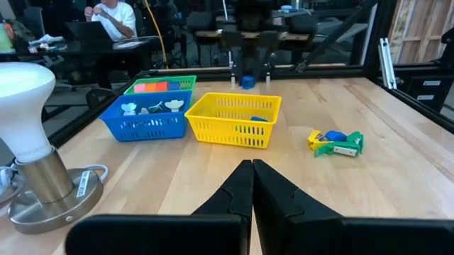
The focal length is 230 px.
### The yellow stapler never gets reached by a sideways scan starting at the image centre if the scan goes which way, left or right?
Left

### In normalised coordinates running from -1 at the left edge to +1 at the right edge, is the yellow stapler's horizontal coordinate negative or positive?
Positive

